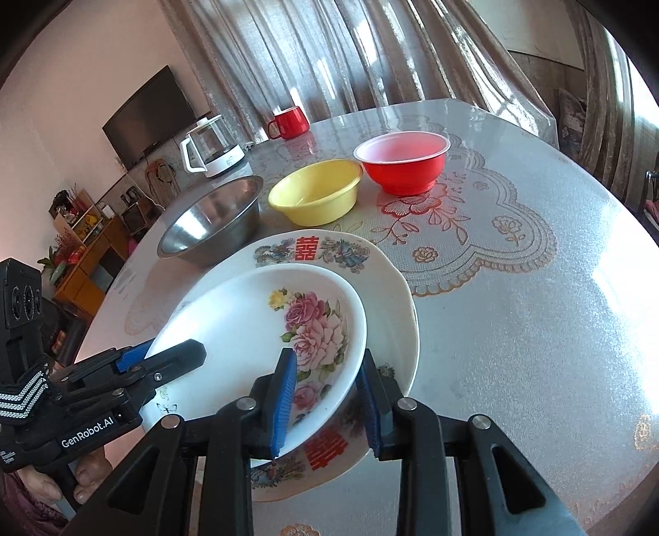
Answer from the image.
How long would a straight line from the surface at x=489, y=113 to the surface at x=457, y=302 be? 61 cm
how much further is the surface at x=125, y=329 than the surface at x=457, y=302 from the cam 13 cm
Tell me: the surface at x=384, y=223 or the surface at x=330, y=147, which is nearer the camera? the surface at x=384, y=223
Relative to the camera, is the surface at x=389, y=308 farther off than the surface at x=489, y=113? (Y/N) N
In the actual world, the surface at x=389, y=308 is how far from the surface at x=125, y=329? 38 cm
What's the depth to the surface at x=249, y=333? 17 cm
